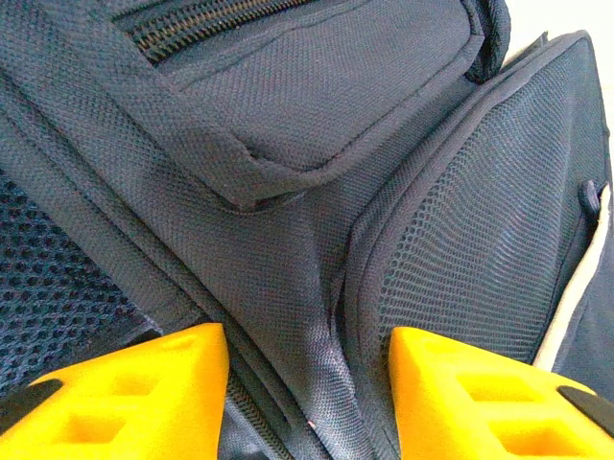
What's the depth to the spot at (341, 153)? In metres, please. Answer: 0.098 metres.
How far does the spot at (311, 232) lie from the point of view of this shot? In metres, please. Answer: 0.099 metres.
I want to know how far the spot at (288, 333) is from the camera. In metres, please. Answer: 0.095 metres.
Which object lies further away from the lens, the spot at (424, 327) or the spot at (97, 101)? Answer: The spot at (424, 327).
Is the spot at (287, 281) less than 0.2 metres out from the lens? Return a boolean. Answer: True
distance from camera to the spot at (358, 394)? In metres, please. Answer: 0.097 metres.
